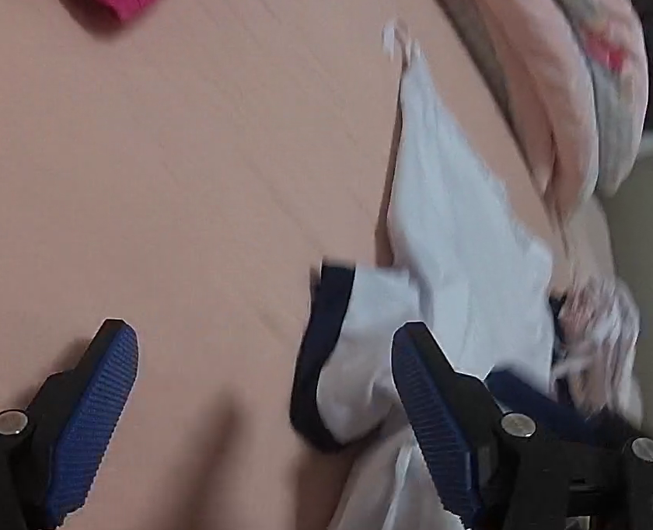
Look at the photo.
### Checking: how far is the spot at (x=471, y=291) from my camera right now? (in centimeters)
approximately 35.7 centimeters

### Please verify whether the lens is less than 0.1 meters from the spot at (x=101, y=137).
no

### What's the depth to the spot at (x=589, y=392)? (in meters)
approximately 0.583 meters

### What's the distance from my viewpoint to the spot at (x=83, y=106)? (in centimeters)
approximately 13.8 centimeters

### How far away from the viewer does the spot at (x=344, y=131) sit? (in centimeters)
approximately 27.5 centimeters

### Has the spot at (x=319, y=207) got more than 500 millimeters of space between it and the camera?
no

